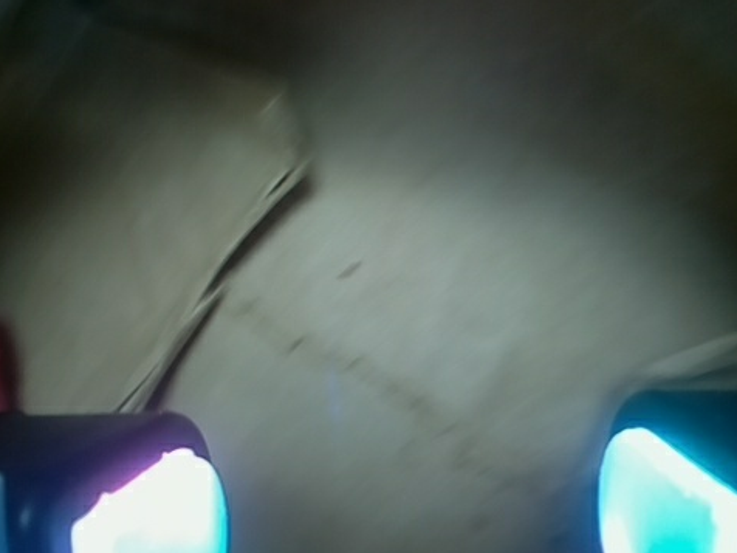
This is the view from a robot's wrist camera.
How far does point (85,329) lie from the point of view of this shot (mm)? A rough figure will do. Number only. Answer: 139
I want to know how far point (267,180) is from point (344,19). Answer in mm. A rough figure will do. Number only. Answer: 48
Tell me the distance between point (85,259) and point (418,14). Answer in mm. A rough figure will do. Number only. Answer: 113
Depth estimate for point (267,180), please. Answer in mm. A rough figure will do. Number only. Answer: 139
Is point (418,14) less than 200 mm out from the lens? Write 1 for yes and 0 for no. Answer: 1
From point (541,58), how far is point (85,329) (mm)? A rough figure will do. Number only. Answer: 138
